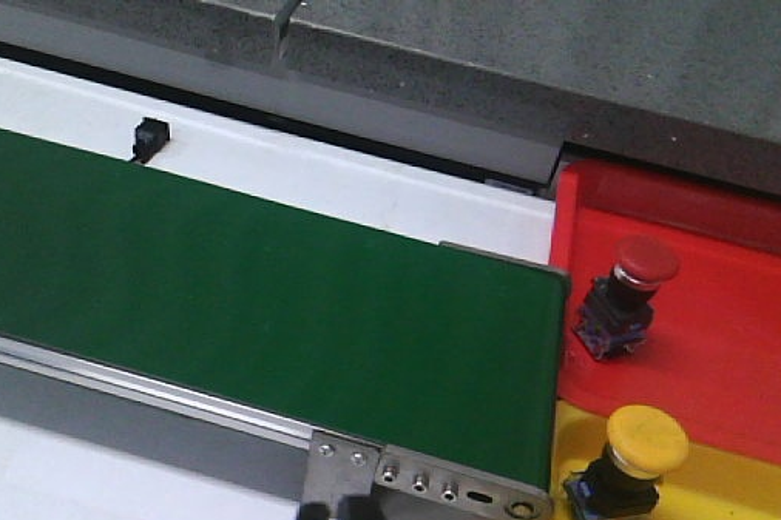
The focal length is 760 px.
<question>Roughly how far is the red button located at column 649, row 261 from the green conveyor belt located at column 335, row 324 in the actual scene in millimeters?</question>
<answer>190 millimetres</answer>
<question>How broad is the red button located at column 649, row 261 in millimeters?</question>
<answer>35 millimetres</answer>
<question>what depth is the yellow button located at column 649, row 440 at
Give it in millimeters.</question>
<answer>353 millimetres</answer>
